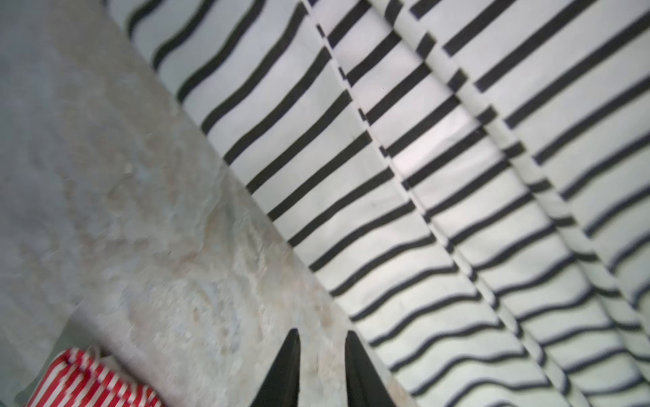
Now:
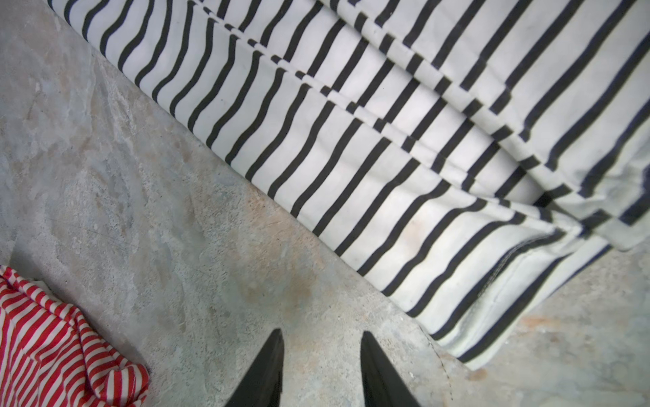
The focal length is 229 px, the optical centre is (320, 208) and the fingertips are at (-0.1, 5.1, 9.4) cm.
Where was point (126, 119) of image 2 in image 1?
[255, 256]
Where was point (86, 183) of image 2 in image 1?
[184, 293]
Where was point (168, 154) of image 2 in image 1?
[303, 311]
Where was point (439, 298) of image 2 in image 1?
out of view
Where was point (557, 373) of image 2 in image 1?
out of view
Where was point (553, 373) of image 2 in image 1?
out of view
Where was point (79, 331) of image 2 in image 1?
out of view
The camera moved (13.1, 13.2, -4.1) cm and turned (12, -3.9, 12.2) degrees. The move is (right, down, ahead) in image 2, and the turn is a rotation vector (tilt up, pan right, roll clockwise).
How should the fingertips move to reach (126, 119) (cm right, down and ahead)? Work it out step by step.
Match in image 1: (255, 256)
Lens distortion: small
Without the rotation = (255, 256) rotated by (-12, 3.9, -12.2) degrees = (285, 320)
Disparity in y = 320 - 119 = 201 px
Pixels from centre = 320 - 208 = 112 px
Depth = (focal length × move down - pixels from centre × move ahead) / disparity = (229 × 13.2 - 112 × (-4.1)) / 201 = (3022.8 - (-459.2)) / 201 = 3482 / 201 = 17.3 cm
Right of the camera ≈ -14.7 cm
Down from the camera ≈ -6.4 cm
From the fingertips = (right, down, depth) - fingertips = (-14.7, -6.4, 17.3) - (-0.1, 5.1, 9.4) = (-14.6, -11.5, 7.9) cm
Between the fingers? no
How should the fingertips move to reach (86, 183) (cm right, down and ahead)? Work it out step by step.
Match in image 1: (184, 293)
Lens distortion: small
Without the rotation = (184, 293) rotated by (-12, 3.9, -12.2) degrees = (217, 377)
Disparity in y = 377 - 183 = 194 px
Pixels from centre = 377 - 208 = 169 px
Depth = (focal length × move down - pixels from centre × move ahead) / disparity = (229 × 13.2 - 169 × (-4.1)) / 194 = (3022.8 - (-692.9)) / 194 = 3715.7 / 194 = 19.2 cm
Right of the camera = (x - centre x) × depth / focal length = (86 - 320) × 19.2 / 229 = -19.6 cm
Down from the camera = (y - centre y) × depth / focal length = (183 - 208) × 19.2 / 229 = -2.1 cm
From the fingertips = (right, down, depth) - fingertips = (-19.6, -2.1, 19.2) - (-0.1, 5.1, 9.4) = (-19.5, -7.2, 9.8) cm
Between the fingers? no
